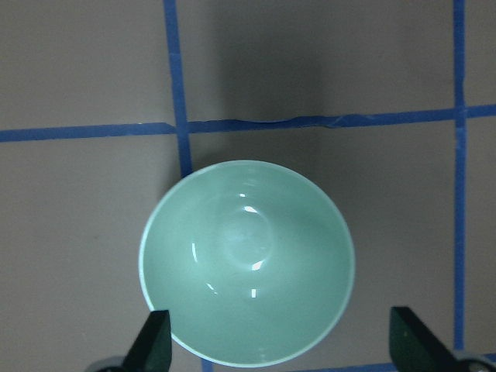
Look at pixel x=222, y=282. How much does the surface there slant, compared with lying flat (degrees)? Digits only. 27
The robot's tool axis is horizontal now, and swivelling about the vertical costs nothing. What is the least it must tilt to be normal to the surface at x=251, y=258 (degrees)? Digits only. 85
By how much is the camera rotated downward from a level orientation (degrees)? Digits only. 81
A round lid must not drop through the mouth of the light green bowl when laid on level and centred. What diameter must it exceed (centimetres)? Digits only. 14.0
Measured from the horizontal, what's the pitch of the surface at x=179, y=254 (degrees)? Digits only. 62
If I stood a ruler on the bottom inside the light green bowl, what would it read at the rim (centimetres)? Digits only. 6.1
